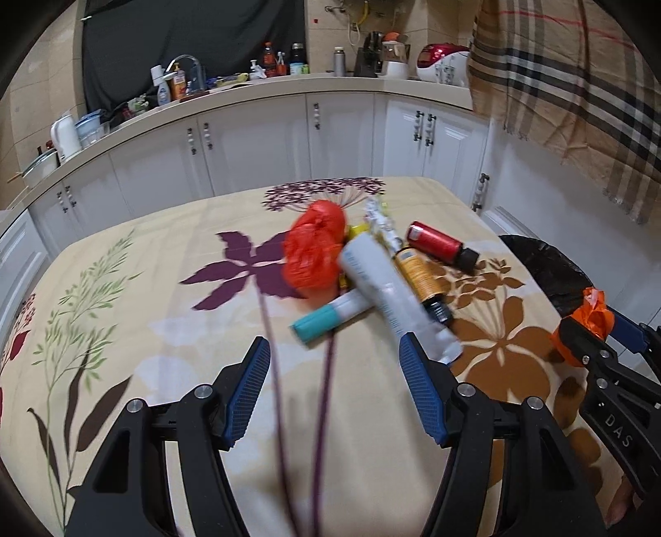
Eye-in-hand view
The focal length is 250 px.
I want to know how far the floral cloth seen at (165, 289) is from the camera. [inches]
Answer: Its depth is about 8.0 inches.
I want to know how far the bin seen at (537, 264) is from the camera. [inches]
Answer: Its depth is about 15.0 inches.
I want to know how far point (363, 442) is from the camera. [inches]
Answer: Its depth is about 4.6 inches.
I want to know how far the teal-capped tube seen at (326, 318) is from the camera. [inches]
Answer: Its depth is about 6.5 inches.
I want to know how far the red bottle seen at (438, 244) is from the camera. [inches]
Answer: Its depth is about 8.3 inches.
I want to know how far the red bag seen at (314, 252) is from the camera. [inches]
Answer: Its depth is about 7.1 inches.
